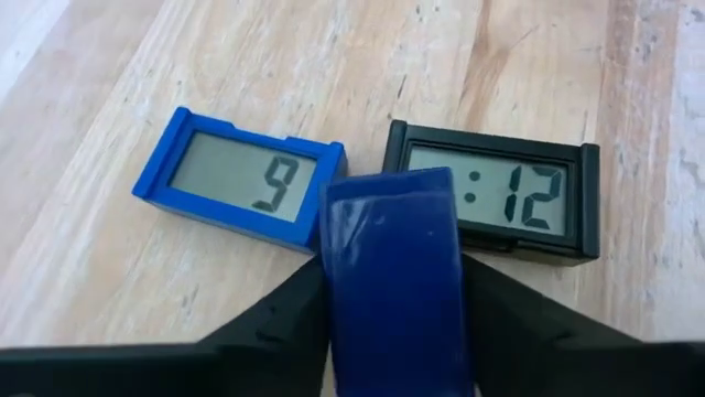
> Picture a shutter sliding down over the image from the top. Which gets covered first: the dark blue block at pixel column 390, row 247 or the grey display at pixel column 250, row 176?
the grey display
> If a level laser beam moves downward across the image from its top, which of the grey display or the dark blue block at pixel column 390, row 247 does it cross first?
the grey display
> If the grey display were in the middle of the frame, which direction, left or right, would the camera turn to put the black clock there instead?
right
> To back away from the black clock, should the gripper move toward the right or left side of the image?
left
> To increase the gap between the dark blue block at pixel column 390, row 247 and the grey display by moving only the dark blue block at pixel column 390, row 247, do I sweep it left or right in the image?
right
